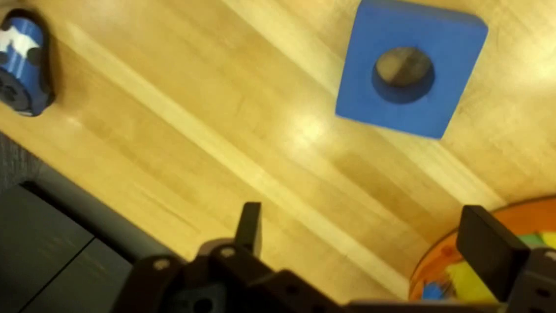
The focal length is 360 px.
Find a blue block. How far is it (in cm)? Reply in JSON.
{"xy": [411, 109], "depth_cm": 23.6}
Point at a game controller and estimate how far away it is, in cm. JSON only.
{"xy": [15, 83], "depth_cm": 31.0}
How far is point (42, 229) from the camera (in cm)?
210.9
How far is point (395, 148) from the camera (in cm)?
29.5
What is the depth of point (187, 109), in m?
0.328
